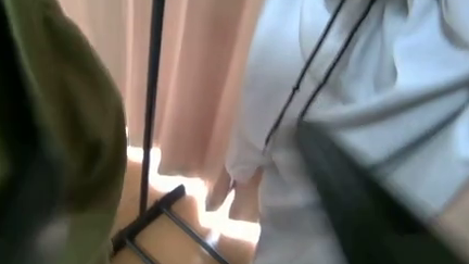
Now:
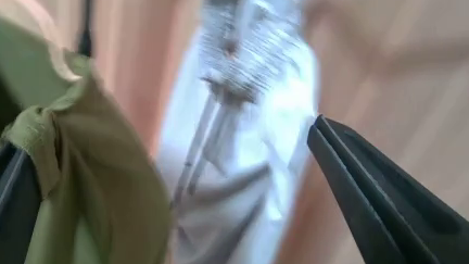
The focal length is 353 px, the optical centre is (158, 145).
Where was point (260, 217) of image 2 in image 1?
[435, 152]
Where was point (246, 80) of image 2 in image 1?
out of view
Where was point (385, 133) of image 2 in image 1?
out of view
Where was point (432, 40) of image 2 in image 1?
out of view
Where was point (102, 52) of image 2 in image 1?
out of view
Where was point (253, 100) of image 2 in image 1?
out of view
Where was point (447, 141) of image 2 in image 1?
out of view
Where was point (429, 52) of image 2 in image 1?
out of view
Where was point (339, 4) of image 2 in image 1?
out of view
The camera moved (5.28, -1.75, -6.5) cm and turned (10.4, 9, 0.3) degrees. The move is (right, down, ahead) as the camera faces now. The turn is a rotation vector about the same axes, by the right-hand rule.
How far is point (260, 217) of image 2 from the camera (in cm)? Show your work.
In image 1: (435, 152)
Lens distortion: small
Corrected for the turn = (435, 152) rotated by (-10.4, -9, -0.3) degrees = (359, 212)
Parallax in x = 359 - 260 = 99 px
Pixels from centre = 359 - 158 = 201 px
Depth = (focal length * move right - pixels from centre * move ahead) / parallax = (353 * 5.28 - 201 * (-6.5)) / 99 = (1863.84 - (-1306.5)) / 99 = 3170.34 / 99 = 32.0 cm
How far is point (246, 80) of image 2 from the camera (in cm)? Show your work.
In image 1: out of view, so can't triangulate
Estimated depth: about 32.4 cm
